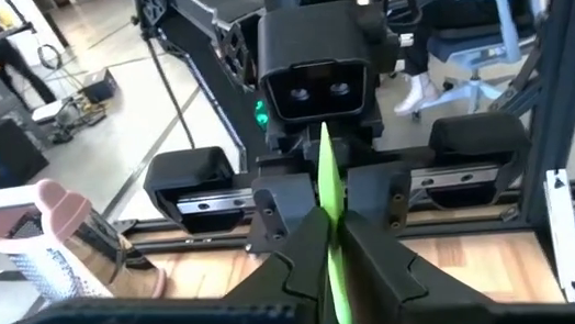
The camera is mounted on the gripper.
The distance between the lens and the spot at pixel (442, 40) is 141 cm.
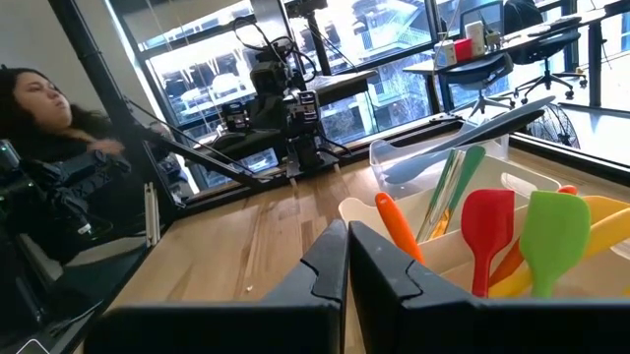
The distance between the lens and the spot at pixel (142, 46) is 341 cm.
